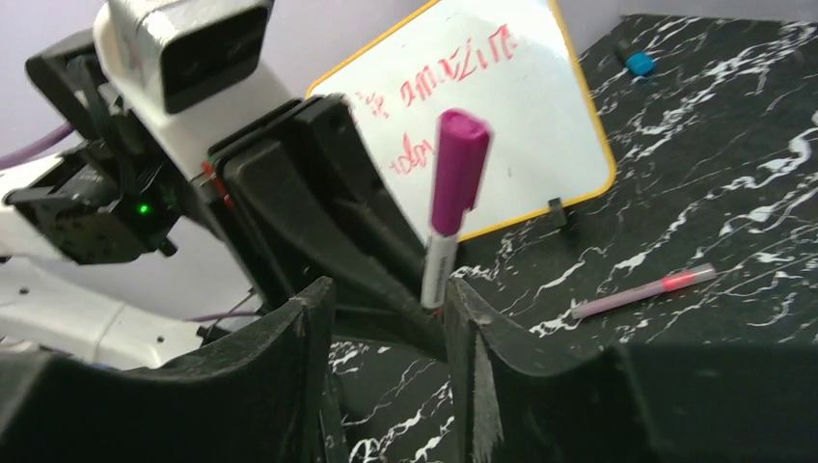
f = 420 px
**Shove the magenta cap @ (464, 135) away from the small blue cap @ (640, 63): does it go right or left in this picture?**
Left

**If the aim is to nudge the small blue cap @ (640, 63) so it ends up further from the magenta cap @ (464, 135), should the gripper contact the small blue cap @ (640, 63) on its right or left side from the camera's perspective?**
Left

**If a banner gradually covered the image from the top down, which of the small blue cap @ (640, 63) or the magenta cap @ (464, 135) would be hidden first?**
The small blue cap

